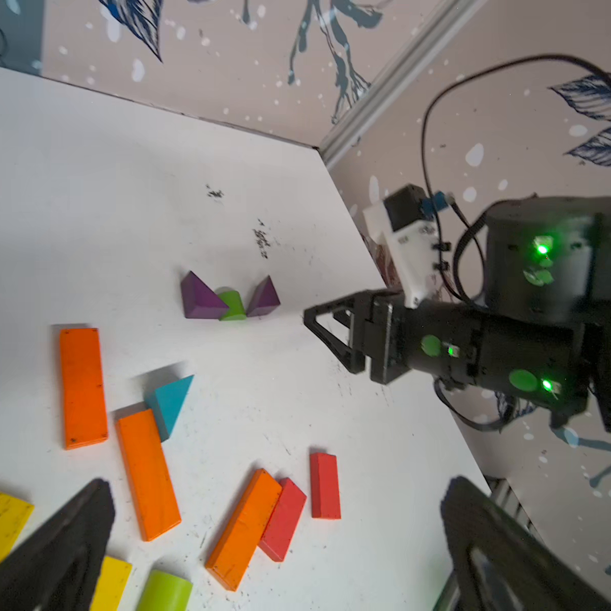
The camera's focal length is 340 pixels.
**Question:** Fingertips: closer than 20 inches to the teal triangle located at (171, 401)?
[1] No
[2] Yes
**Answer:** [2]

**Question:** State the distance between the gripper fingertips and the red block located at (283, 519).
[1] 7 inches
[2] 5 inches
[3] 11 inches
[4] 4 inches
**Answer:** [3]

**Question:** Report the distance the free orange bar located at (83, 389) lies ahead of the fingertips along the gripper's heading.
[1] 6 inches
[2] 18 inches
[3] 10 inches
[4] 4 inches
**Answer:** [1]

**Question:** side-to-side offset of the free orange bar located at (83, 389) from fingertips
[1] 6 inches left
[2] 6 inches right
**Answer:** [1]

